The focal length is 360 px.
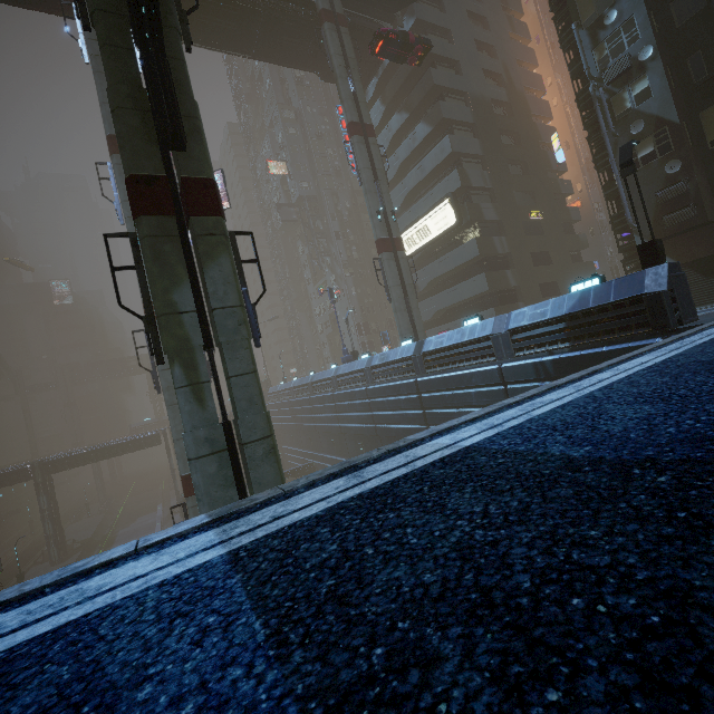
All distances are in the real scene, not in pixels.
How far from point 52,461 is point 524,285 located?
179 feet

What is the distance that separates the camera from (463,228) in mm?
31172

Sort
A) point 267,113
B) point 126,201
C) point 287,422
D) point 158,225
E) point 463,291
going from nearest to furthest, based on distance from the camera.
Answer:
point 158,225
point 126,201
point 463,291
point 287,422
point 267,113

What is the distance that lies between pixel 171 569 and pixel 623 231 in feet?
89.2

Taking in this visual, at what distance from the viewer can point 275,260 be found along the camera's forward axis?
71688 mm

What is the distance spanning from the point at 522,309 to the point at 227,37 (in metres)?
31.6

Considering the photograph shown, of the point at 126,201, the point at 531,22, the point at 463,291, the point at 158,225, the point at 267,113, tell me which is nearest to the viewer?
the point at 158,225

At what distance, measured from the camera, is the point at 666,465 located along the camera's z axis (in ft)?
6.86

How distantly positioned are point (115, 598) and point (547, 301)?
15.7 meters

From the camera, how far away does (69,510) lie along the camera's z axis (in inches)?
2862

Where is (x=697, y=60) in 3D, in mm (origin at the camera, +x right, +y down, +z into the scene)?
(16841, -14636, 17641)

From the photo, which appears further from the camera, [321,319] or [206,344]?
[321,319]

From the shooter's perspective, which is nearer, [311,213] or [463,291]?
[463,291]

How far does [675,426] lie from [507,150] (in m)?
38.5

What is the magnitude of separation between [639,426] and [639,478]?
1.09m

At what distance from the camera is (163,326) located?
8.77m

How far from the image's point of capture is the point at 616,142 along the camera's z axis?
19719 millimetres

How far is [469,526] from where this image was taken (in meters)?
1.96

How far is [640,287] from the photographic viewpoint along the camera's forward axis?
11312mm

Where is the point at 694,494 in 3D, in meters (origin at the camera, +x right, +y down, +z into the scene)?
(1.63, 0.67, 1.72)

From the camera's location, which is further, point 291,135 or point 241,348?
point 291,135

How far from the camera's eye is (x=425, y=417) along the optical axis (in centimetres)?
2091

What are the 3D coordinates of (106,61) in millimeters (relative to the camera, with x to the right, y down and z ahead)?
(-6413, -7555, 9141)
